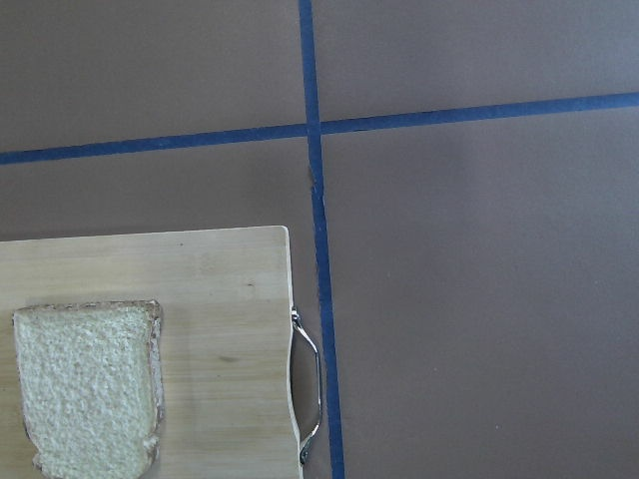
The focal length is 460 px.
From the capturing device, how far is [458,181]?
1.163 ft

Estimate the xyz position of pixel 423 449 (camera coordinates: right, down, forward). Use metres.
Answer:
(0.078, 0.161, 0.351)

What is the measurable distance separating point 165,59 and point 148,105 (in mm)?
40

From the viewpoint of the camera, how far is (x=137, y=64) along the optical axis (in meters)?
0.376

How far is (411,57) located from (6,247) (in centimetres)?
35.5

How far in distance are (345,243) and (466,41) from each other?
18.2cm

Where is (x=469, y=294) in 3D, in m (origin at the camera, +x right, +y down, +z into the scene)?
(0.114, 0.043, 0.352)

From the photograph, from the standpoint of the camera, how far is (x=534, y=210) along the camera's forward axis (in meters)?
0.350

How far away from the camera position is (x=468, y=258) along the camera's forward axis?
353 millimetres

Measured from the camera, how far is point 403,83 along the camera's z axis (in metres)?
0.359

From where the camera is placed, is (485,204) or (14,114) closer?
(485,204)

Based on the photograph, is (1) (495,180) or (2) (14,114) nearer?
(1) (495,180)

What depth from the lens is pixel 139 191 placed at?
373 mm

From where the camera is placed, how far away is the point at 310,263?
1.185 ft

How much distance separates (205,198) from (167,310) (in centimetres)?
9.3

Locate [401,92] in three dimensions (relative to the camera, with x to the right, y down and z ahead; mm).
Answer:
(63, -114, 359)

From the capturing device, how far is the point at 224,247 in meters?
0.356

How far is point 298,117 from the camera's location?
36.5 centimetres

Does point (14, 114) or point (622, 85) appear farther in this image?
point (14, 114)

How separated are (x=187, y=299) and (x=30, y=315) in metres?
0.121

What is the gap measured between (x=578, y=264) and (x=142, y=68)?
375mm
